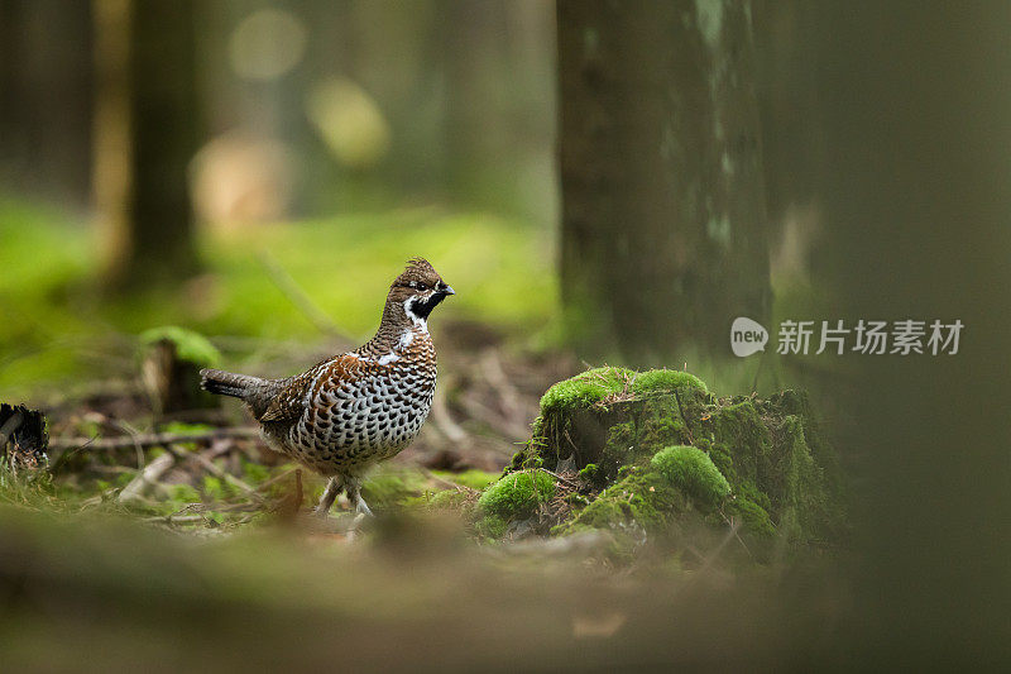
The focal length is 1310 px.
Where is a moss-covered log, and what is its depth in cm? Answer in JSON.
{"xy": [685, 455], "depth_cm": 137.7}
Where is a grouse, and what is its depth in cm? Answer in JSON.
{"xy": [353, 392], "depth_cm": 148.8}
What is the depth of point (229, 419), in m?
1.708
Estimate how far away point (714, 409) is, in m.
1.398
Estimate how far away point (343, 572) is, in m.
1.218
